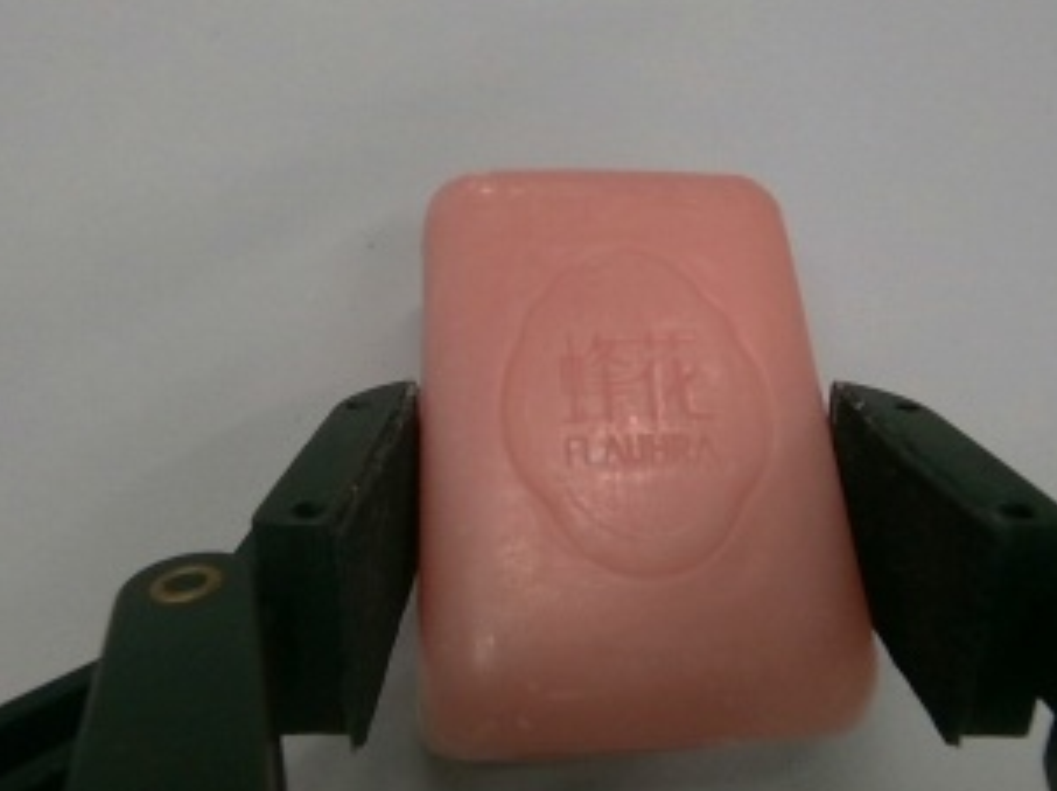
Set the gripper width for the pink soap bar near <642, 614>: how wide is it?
Roughly 4.5 centimetres.
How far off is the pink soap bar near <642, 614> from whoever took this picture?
7.5 centimetres.
